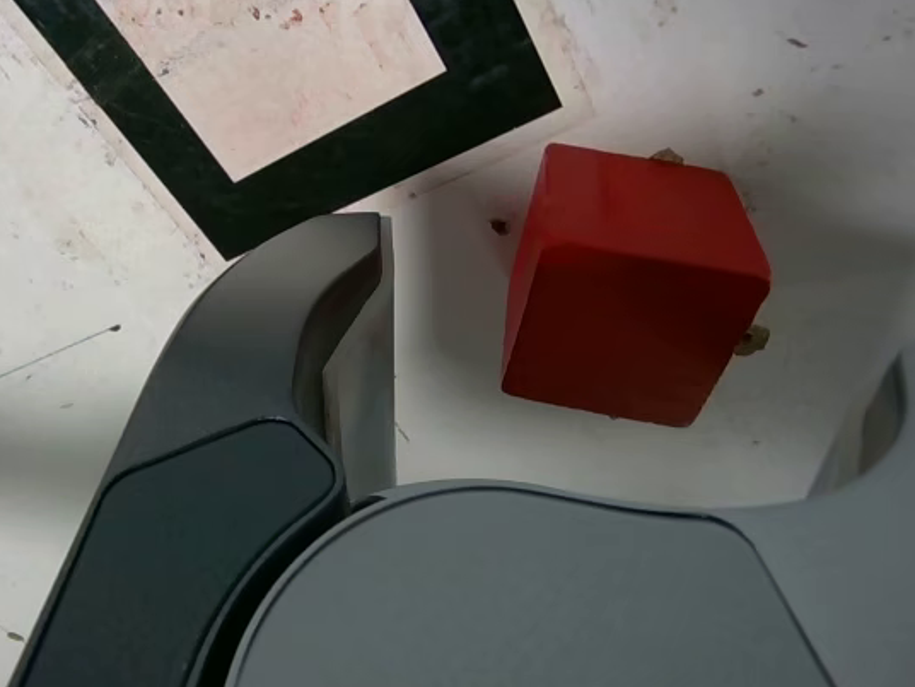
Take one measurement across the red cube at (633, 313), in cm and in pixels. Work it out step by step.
Physical size ≈ 5.4 cm
Edges: (613, 416), (664, 163)
Size in the image = sqrt((664 - 613)^2 + (416 - 163)^2) = 258 px
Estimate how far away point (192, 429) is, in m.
0.077
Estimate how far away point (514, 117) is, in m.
0.144
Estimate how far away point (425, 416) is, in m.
0.207
